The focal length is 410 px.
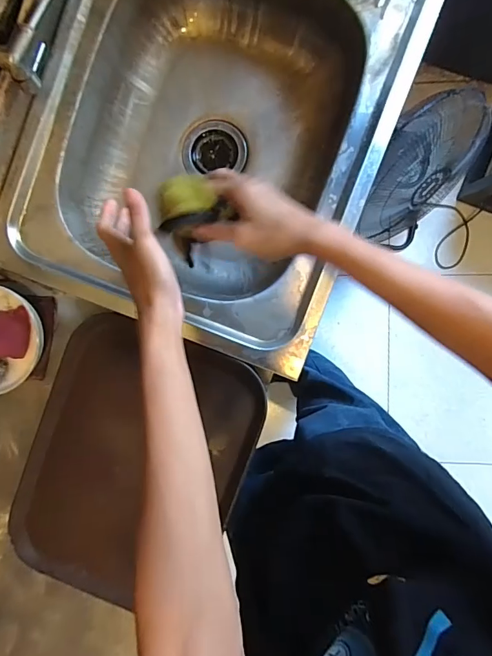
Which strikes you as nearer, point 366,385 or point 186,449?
point 186,449

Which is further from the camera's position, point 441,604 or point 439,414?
point 439,414

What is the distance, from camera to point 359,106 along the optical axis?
0.545 meters

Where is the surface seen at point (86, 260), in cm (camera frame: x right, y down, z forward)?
(-24.0, -10.3, 60.0)

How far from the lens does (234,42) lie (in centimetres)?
64.7

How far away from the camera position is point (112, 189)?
2.220 ft

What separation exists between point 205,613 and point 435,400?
3.811 ft

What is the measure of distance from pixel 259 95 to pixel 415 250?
853 mm

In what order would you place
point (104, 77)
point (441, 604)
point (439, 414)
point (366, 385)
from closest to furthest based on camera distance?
point (441, 604) < point (104, 77) < point (439, 414) < point (366, 385)

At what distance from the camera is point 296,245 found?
0.383m

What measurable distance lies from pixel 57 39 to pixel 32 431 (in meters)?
0.573

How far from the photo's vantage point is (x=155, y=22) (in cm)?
62.2

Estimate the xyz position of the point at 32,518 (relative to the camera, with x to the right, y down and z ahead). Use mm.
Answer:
(-326, 288, 640)

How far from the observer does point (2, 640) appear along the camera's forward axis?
30.66 inches

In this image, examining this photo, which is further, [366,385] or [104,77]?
[366,385]

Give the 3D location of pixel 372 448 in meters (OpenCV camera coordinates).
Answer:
(0.146, 0.138, 0.497)

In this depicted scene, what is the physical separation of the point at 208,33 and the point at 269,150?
22.1 cm

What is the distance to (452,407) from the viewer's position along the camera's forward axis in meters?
1.249

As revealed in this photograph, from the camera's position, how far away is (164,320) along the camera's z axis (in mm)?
363

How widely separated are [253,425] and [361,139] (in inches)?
16.74

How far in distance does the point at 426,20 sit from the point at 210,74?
0.326 metres

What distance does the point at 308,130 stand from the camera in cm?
65.2

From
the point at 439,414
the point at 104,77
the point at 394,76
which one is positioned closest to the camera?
the point at 394,76
